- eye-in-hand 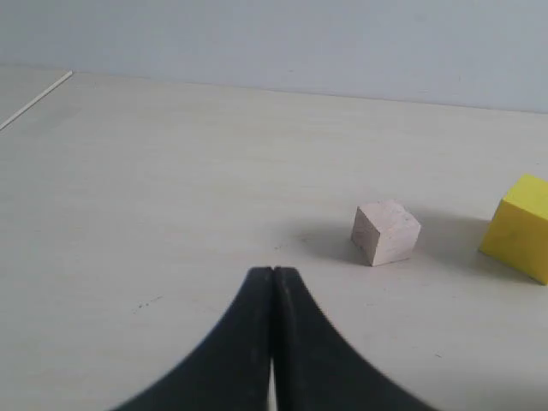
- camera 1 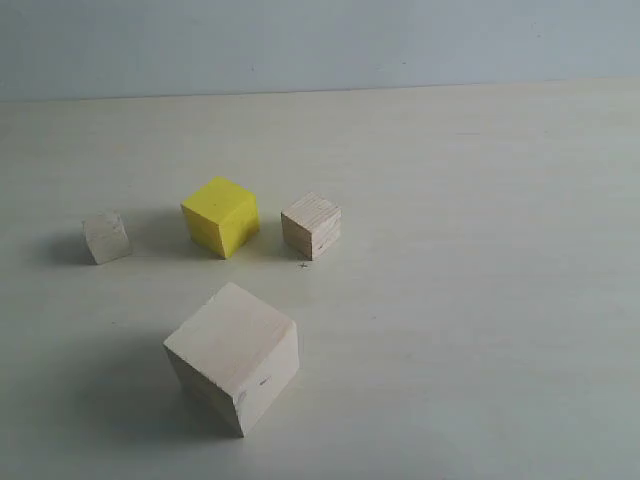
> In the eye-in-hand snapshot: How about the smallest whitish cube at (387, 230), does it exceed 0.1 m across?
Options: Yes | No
No
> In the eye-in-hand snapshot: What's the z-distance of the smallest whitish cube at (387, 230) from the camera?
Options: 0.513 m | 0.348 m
0.348 m
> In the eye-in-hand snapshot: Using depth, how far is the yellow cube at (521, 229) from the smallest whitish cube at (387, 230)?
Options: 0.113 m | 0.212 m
0.113 m
